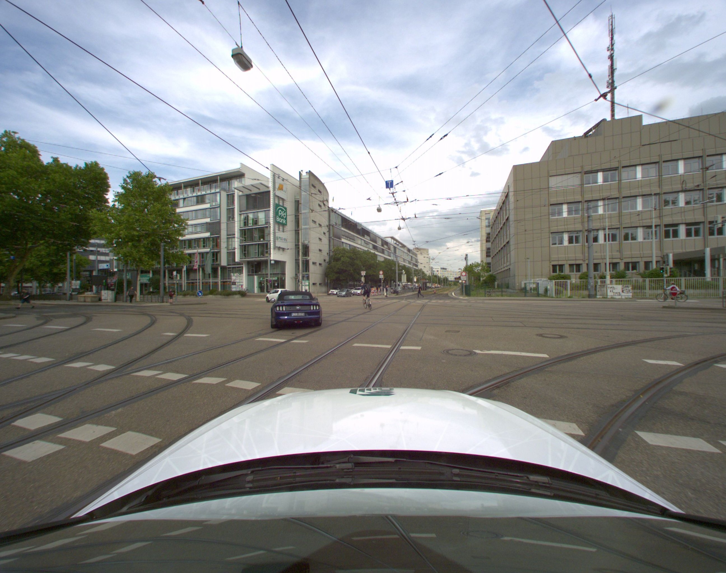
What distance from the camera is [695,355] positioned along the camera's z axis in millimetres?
5614

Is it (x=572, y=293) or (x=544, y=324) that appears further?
(x=572, y=293)

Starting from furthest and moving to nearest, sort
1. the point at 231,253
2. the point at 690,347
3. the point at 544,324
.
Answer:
the point at 231,253, the point at 544,324, the point at 690,347

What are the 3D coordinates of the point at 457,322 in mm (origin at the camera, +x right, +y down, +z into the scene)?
(3719, 1540, 11247)

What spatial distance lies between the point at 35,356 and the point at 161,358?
323cm

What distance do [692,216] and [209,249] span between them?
249ft

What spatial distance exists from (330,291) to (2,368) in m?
52.3

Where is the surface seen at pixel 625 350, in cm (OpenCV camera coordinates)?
(586, 147, 620)

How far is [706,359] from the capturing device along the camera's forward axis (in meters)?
5.39

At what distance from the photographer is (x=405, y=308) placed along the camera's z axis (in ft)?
63.7

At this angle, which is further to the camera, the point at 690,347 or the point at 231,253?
the point at 231,253

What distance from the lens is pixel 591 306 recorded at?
17897 millimetres

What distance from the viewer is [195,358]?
6020 mm

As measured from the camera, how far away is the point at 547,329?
9.25 metres

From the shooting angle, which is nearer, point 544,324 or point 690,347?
point 690,347

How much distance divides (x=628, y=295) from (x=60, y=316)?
4631 cm

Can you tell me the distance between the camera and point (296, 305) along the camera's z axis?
9469 mm

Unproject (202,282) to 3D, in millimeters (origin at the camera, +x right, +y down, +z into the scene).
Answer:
(-36832, -619, 60387)

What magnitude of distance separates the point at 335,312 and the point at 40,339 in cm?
1163

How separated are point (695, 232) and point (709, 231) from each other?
5215 mm

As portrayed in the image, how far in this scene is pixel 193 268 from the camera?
205 ft

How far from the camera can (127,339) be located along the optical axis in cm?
856

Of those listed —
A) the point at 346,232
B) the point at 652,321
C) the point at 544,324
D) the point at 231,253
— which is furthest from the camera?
the point at 346,232
